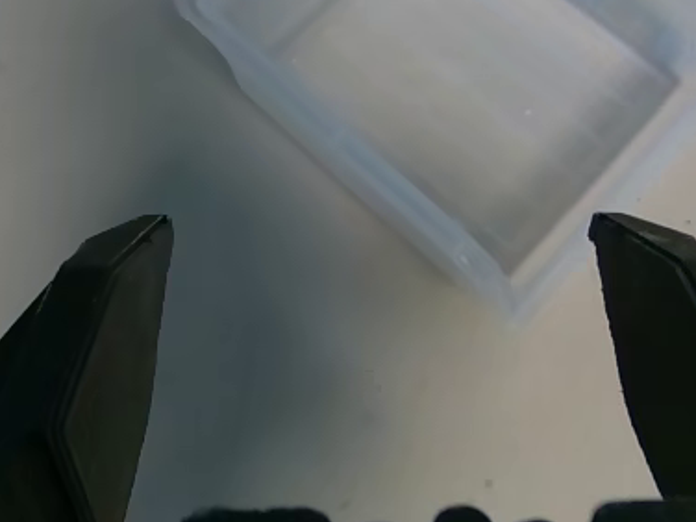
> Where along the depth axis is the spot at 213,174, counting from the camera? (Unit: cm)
19.0 cm
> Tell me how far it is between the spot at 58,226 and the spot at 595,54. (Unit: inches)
5.9 in
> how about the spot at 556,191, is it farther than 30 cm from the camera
nope
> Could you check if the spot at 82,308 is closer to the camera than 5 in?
yep
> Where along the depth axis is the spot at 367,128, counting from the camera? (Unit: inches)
7.5 in
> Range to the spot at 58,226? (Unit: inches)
7.4 in
